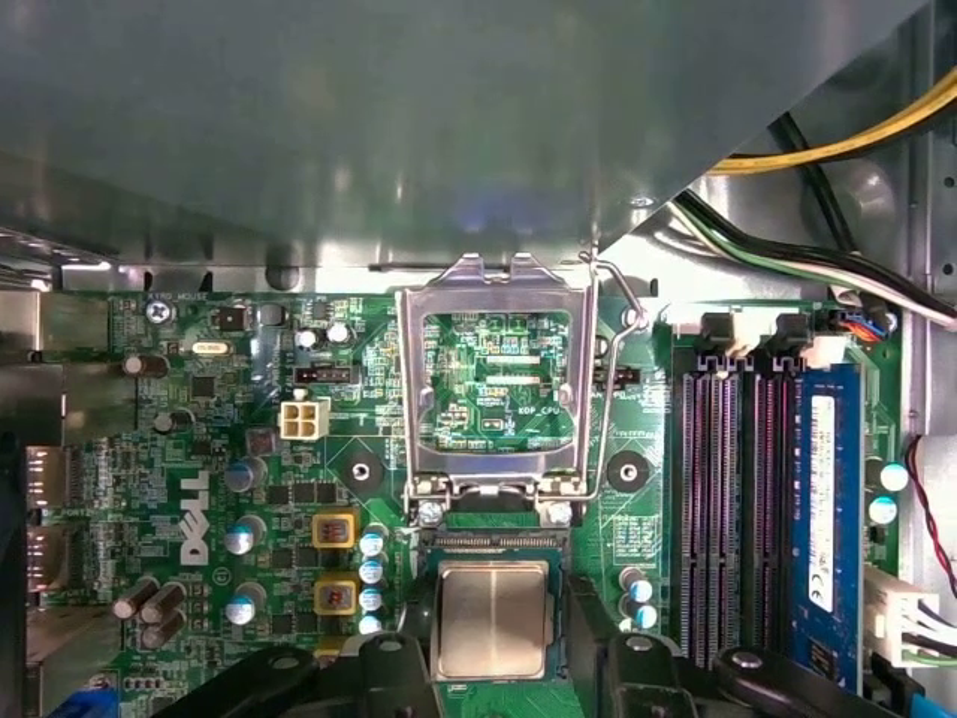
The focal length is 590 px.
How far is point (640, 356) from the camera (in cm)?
16.9
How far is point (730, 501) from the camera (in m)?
0.165
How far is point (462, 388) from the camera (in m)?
0.167
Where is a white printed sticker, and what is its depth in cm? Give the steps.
Position in the image: (823, 404)
Endpoints: (820, 606), (822, 397)
Span in the image = sqrt((822 - 820)^2 + (606 - 397)^2) = 209 px
Actual span ≈ 5.3 cm
Distance from the camera = focal length * actual span / span in the image = 590 * 5.3 / 209 = 15.0 cm
